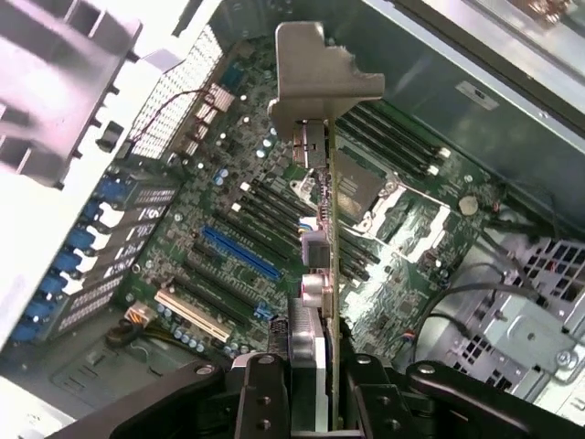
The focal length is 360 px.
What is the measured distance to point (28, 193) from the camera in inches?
15.27

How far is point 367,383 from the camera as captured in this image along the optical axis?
0.094 m

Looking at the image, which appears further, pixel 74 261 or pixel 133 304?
pixel 133 304

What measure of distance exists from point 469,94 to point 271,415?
0.256m

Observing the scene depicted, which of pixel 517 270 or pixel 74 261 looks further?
pixel 517 270

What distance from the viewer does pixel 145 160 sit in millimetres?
304

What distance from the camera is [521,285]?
14.46 inches

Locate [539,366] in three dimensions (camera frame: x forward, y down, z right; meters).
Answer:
(0.301, 0.120, 0.210)

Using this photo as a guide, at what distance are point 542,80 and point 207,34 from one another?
0.333 m

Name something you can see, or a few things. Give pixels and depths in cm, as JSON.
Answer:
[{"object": "gpu", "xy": [311, 338], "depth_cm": 11.9}, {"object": "processor socket", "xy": [361, 197], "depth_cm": 36.5}, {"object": "metal bracket", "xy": [324, 64], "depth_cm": 9.7}, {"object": "motherboard", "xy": [238, 229], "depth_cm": 36.1}]

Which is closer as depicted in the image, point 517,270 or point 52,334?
point 52,334

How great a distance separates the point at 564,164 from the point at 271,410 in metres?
0.274

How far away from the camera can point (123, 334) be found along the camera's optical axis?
0.323 m

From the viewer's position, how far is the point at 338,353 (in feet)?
0.360

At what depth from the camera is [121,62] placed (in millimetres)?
376

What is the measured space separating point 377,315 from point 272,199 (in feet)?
0.533

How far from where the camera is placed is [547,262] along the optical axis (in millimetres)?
353

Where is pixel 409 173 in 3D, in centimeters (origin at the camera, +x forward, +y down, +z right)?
(36.4, -5.1, 11.9)
